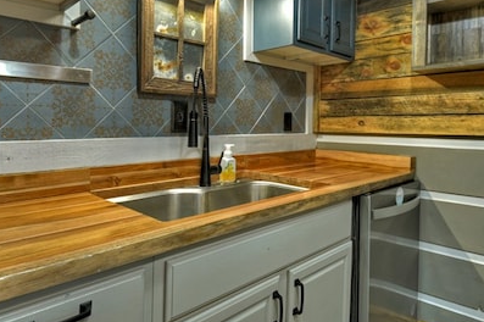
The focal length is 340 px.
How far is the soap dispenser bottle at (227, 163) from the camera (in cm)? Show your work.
Edges: (228, 143), (227, 183)
Physical size: about 20.4 cm
Size in the image = sqrt((228 - 227)^2 + (183 - 143)^2) = 40 px
Depth = focal length * physical size / size in the image = 340 * 20.4 / 40 = 173.4 cm
